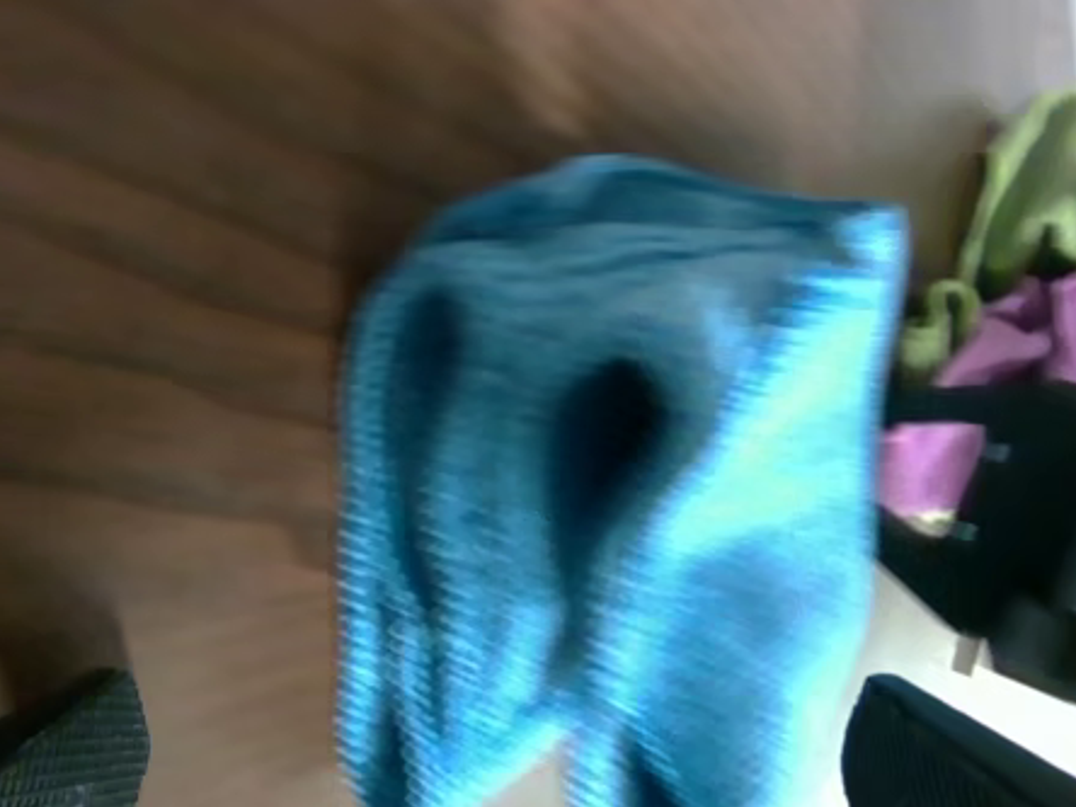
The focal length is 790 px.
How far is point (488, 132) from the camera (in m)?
0.130
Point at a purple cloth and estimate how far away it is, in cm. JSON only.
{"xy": [1040, 340], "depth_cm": 39.4}
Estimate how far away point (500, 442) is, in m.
0.109
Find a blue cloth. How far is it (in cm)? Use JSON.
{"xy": [619, 350], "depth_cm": 10.3}
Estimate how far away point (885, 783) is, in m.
0.086
